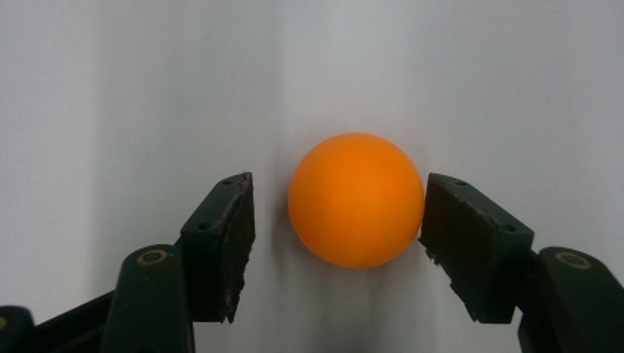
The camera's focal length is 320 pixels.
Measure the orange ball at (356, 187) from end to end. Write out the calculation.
Actual size ≈ 4.0 cm
Opposite edges: (356, 133), (356, 268)
Size in the image = 268 - 133 = 135 px
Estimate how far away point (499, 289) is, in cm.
6.8
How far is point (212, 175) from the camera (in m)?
0.124
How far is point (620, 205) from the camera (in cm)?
11.4
